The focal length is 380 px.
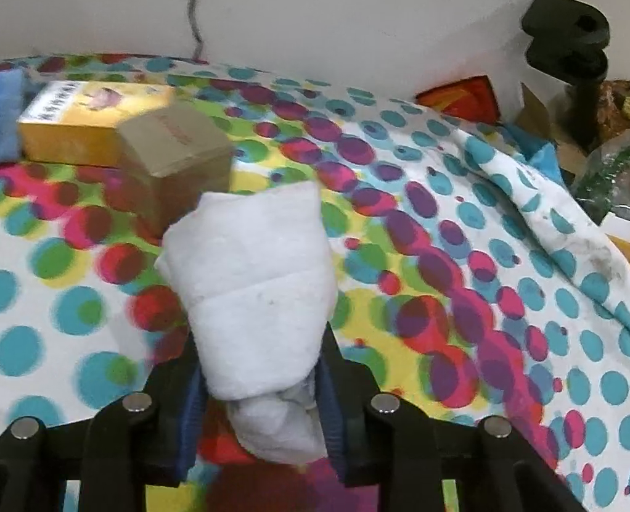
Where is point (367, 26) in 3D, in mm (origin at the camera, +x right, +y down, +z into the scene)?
(50, -187, 271)

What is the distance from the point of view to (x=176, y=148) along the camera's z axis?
0.148 metres

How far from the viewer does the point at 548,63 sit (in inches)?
9.90

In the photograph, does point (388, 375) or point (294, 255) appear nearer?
point (294, 255)

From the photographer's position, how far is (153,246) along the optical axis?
166 mm

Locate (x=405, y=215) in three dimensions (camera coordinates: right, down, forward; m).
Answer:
(0.055, -0.024, 0.223)

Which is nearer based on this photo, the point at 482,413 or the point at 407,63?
the point at 482,413

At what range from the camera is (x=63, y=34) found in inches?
9.36

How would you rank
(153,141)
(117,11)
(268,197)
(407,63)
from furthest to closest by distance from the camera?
(407,63) → (117,11) → (153,141) → (268,197)

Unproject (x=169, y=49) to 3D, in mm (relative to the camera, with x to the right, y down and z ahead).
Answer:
(-120, -177, 271)

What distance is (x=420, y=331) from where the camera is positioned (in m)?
0.176

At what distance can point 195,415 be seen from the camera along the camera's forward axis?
0.083 metres

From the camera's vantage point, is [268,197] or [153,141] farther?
[153,141]

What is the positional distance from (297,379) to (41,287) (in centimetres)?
12.6

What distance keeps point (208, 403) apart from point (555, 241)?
0.235 m

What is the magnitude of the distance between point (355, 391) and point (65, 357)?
4.51 inches

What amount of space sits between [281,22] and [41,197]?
0.738 ft

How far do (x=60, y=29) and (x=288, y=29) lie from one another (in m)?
0.206

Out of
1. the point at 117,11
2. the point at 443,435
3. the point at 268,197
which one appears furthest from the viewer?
the point at 117,11

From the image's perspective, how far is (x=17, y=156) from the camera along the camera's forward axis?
168 millimetres

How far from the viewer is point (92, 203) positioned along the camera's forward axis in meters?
0.170

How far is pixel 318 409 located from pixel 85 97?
0.204 metres

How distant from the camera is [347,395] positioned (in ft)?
0.272
